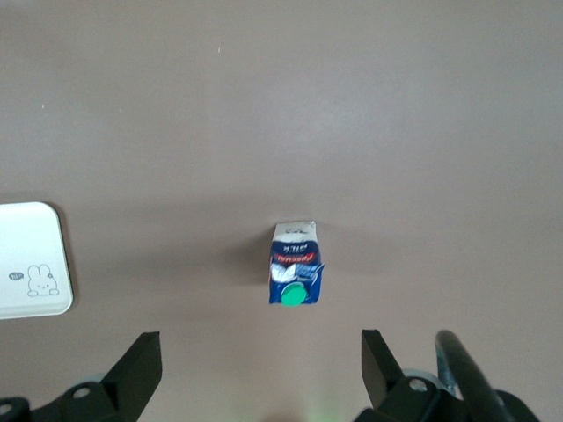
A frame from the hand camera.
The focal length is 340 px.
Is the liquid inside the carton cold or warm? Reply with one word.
Unknown

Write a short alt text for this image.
A small carton and a white object with a bunny drawing sit on a plain surface in front of a gripper.

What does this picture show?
It shows a small blue and white carton with a green cap on a greyish surface, a white rounded item partly in view at the left, and dark gripper fingers along the bottom.

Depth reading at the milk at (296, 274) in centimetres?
44.8

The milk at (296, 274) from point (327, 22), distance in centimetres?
42.5

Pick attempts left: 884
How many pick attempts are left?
There are 884 pick attempts left.

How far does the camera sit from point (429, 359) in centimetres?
69.3

